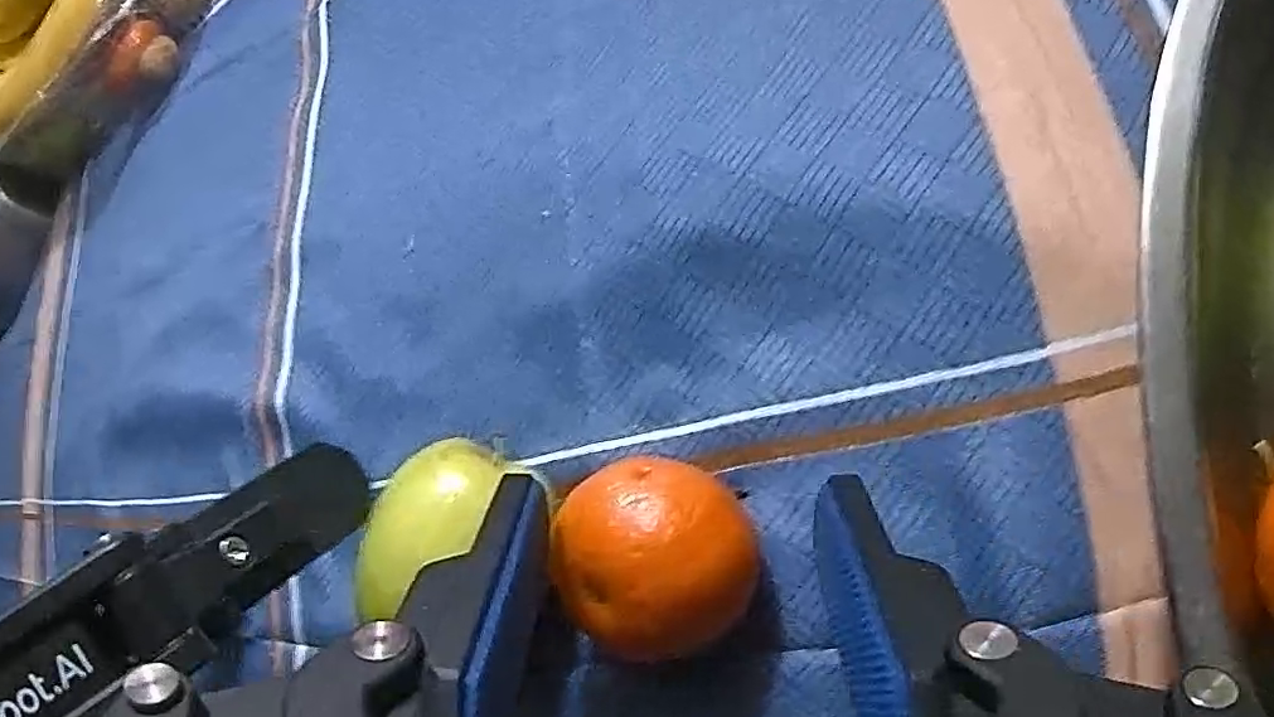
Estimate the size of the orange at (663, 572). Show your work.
Actual size ≈ 3.5 cm
Opposite edges: (598, 470), (710, 646)
Size in pixels = sqrt((710 - 598)^2 + (646 - 470)^2) = 209 px
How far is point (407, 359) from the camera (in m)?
0.18
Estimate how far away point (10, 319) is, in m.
0.34
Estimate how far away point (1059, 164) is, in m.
0.13
